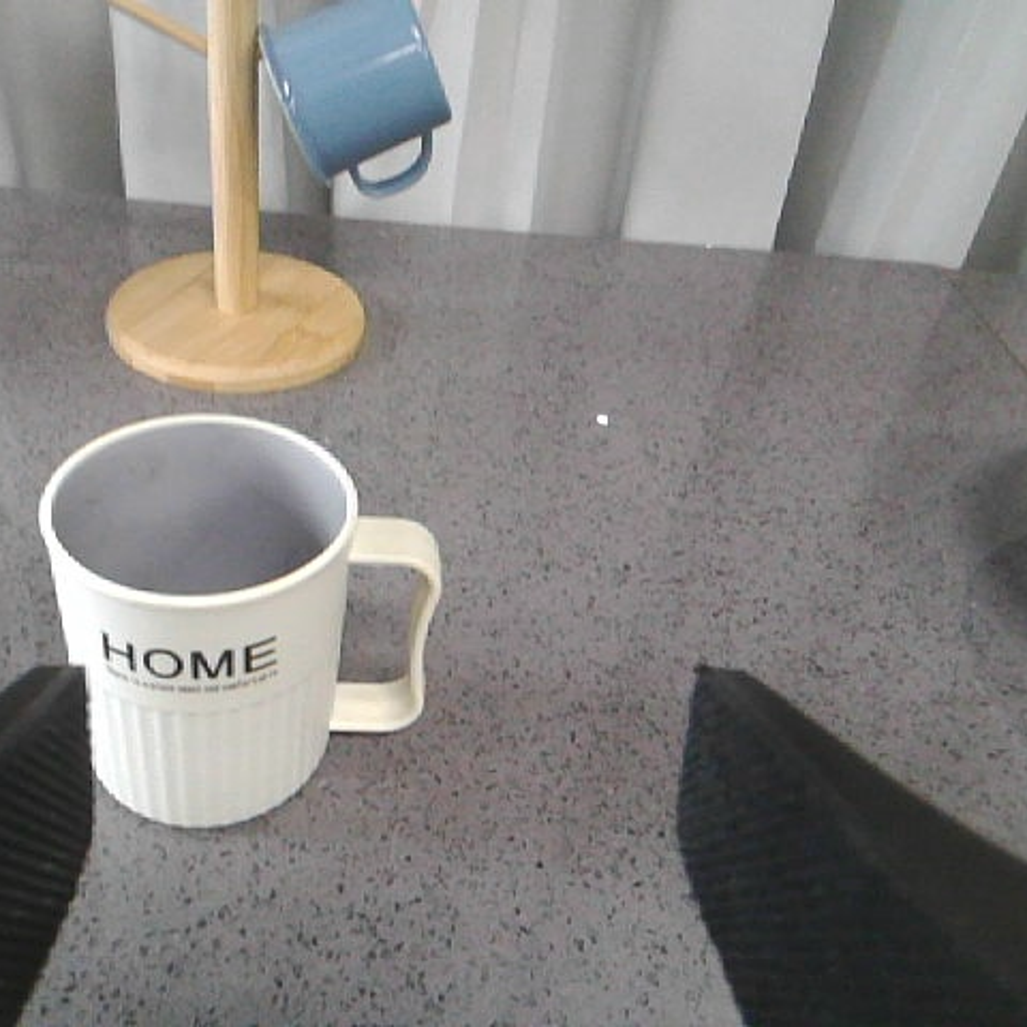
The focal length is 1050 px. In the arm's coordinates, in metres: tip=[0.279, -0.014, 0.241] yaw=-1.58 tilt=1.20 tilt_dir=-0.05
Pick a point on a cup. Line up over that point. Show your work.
Cup: at (202, 533)
Going straight down, the gripper lands: below the image
Gap right in the image ≈ -0.050 m
Gap up in the image ≈ 0.175 m
Image right, in the arm's axes = (cos(yaw), sin(yaw)) = (cos(-1.58), sin(-1.58)) = (-0.009, -1.000)
Image up, in the arm's axes = (-sin(yaw), cos(yaw)) = (1.000, -0.009)
Move = gap right * image right + gap up * image up = -0.050 * (-0.009, -1.000) + 0.175 * (1.000, -0.009) = (0.175, 0.048) m
Goal = tip + move = (0.279, -0.014) + (0.175, 0.048) = (0.454, 0.034) m
Length of the move = sqrt(0.175^2 + 0.048^2) = 0.181 m
Lined up already (within 0.02 m)? 0.181 >= 0.02, so no
